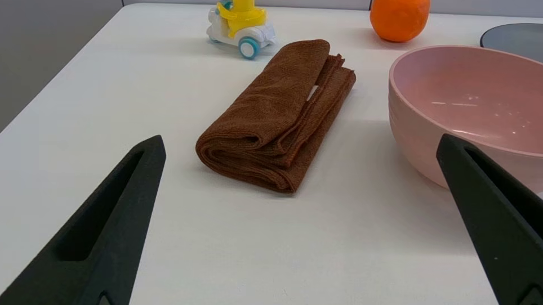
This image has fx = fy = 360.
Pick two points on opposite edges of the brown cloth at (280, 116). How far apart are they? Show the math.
Real size ≈ 8.8 cm
Opposite edges: (247, 86), (318, 151)
Apparent size = √((318 - 247)² + (151 - 86)²) = 96 px
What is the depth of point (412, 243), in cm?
24.6
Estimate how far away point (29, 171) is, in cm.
28.6
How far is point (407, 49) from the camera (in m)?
0.480
